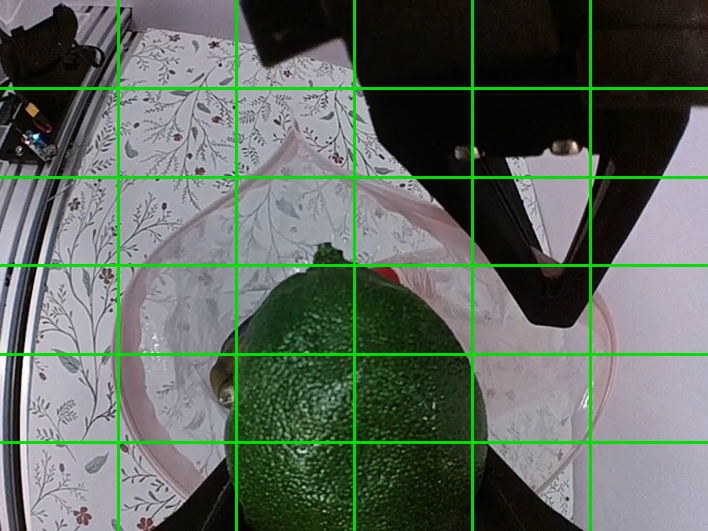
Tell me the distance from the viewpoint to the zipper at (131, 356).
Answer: 30.4 cm
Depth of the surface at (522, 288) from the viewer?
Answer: 10.0 cm
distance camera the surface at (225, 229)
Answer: 38.6 cm
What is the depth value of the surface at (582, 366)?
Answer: 50.8 cm
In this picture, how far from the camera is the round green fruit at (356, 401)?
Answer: 6.6 cm
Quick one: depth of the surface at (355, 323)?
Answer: 7.2 cm
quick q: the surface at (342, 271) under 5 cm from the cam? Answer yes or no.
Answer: No
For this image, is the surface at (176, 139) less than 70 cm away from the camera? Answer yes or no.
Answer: Yes
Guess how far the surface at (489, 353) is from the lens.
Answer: 47.0 cm
